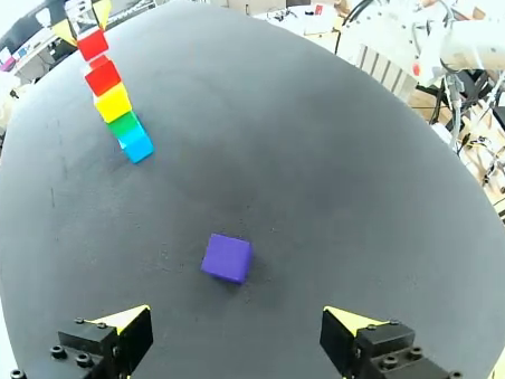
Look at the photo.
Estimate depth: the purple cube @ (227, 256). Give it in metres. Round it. The camera is 0.17 metres from the purple cube @ (227, 256).
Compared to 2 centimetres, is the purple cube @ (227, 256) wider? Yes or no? yes
